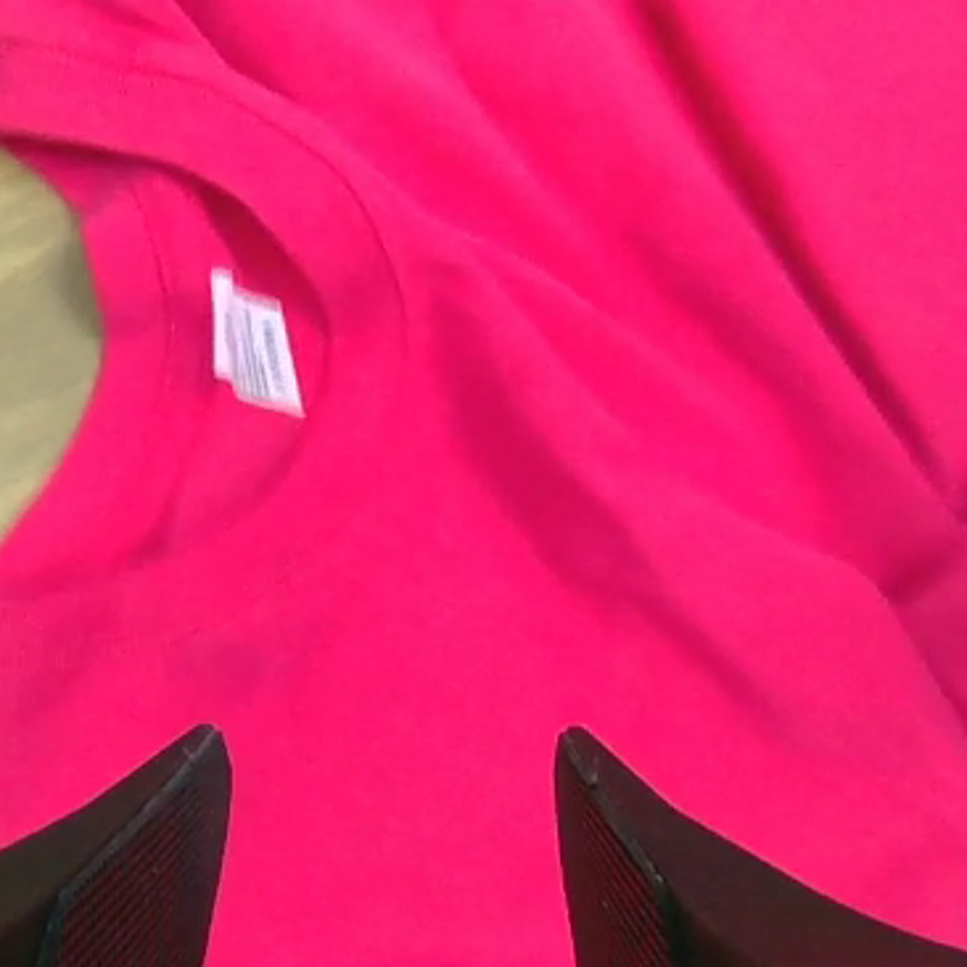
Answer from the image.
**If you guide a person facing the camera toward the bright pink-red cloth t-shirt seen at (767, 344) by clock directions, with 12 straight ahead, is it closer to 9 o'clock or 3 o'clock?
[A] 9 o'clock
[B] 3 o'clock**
A

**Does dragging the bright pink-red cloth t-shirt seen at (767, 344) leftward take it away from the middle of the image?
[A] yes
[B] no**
B

